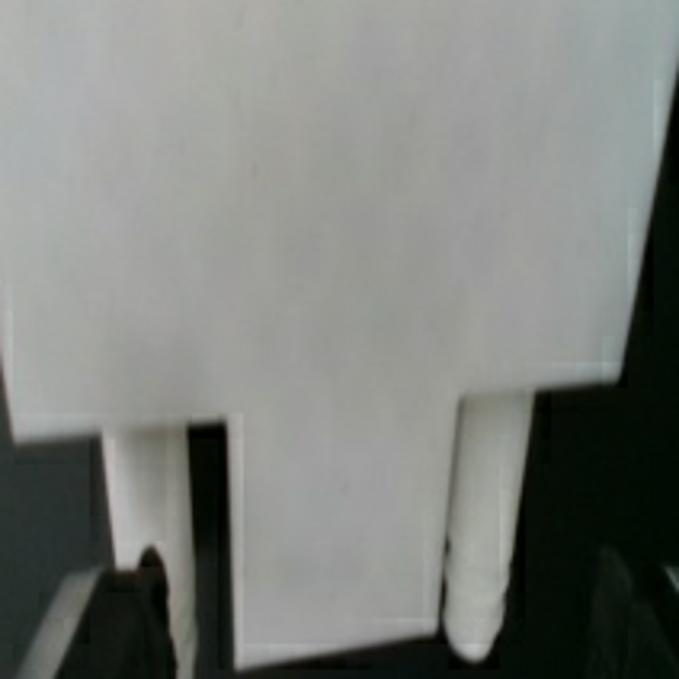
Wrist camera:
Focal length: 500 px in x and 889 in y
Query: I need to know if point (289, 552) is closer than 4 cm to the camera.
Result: Nope
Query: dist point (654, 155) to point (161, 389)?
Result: About 8.7 cm apart.
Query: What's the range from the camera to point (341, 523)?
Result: Point (341, 523) sits about 9.7 cm away.
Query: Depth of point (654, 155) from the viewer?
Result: Roughly 8.6 cm.
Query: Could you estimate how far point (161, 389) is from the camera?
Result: Approximately 8.3 cm.
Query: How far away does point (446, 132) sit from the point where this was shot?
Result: Its depth is about 8.0 cm.
